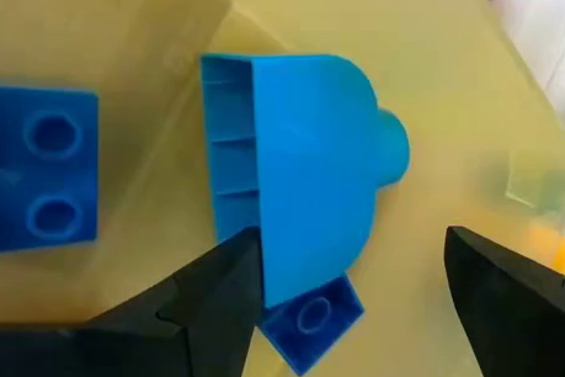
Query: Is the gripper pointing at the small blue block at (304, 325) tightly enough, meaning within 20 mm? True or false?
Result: False
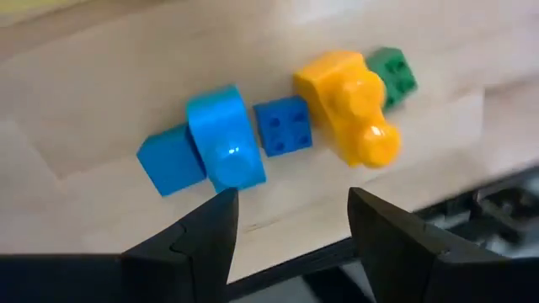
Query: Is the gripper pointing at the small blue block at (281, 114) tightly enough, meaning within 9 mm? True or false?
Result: False
